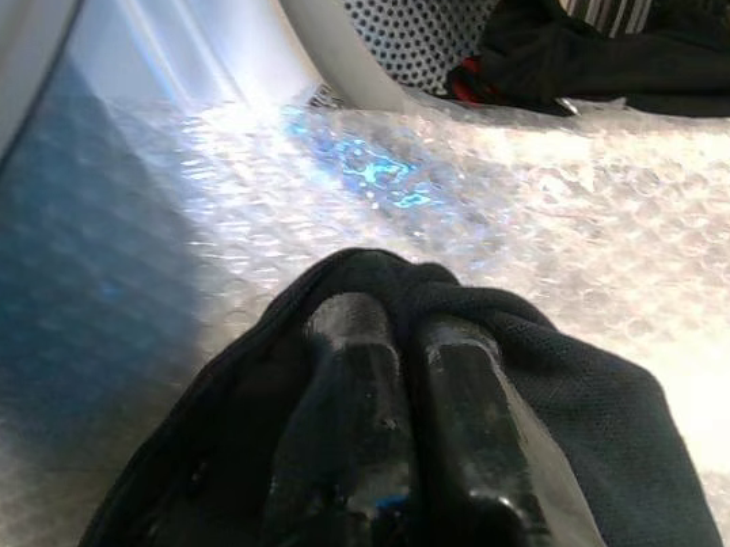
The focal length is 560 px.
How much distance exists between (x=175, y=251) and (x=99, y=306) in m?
0.03

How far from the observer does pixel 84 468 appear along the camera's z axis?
186 millimetres

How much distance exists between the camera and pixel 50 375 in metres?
0.17

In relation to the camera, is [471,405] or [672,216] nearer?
[471,405]

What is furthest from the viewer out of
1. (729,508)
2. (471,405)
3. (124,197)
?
(729,508)

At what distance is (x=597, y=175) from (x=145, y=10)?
14.5cm

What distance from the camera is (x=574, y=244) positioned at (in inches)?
6.73

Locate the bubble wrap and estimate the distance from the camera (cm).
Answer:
[372, 174], 16.6 cm

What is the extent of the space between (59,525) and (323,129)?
0.17 meters

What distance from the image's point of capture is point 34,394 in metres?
0.17

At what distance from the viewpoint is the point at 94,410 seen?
0.17 meters

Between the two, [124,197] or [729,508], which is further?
[729,508]

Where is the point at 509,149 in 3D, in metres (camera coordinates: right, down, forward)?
(0.043, -0.037, 0.166)

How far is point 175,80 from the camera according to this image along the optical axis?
0.518ft

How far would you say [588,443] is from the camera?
4.10 inches

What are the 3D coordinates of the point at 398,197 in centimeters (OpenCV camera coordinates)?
(1.0, -2.3, 16.6)

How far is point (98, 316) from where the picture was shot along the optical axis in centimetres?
16.1

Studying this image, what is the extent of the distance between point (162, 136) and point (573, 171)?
12.2cm
